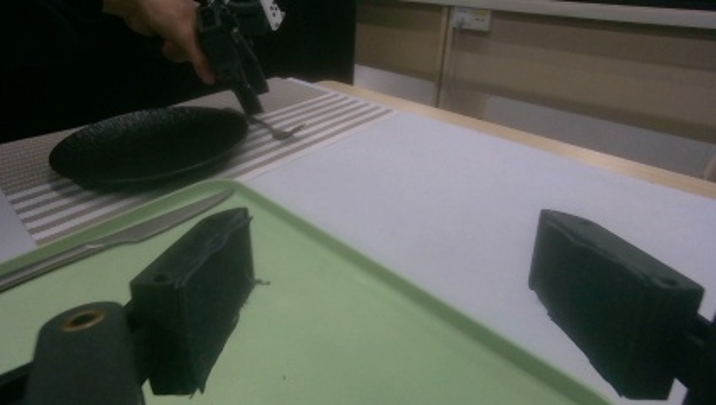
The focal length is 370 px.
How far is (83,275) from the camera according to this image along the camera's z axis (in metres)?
0.264

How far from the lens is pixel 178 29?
0.417m

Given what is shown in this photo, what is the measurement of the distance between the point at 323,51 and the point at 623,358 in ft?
3.208

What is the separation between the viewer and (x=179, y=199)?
340mm

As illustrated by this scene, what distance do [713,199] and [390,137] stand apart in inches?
13.40

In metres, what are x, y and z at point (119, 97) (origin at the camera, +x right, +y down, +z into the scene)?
(-0.394, -0.177, 0.604)

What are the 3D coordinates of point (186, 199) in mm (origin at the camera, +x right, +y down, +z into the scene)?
(-160, -3, 343)

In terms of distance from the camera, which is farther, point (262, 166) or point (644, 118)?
point (644, 118)

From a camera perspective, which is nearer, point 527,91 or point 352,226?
point 352,226

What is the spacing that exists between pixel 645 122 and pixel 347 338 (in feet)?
5.067

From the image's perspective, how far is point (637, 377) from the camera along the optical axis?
0.224 feet

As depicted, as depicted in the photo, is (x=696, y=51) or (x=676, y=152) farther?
(x=676, y=152)

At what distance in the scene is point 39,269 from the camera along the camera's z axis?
0.266m

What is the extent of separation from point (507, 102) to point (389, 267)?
1499 millimetres

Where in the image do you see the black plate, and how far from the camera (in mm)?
(152,144), 447 mm

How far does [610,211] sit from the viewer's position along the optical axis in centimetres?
34.2

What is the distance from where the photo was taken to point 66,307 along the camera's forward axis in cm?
23.8

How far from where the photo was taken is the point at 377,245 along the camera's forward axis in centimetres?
29.9
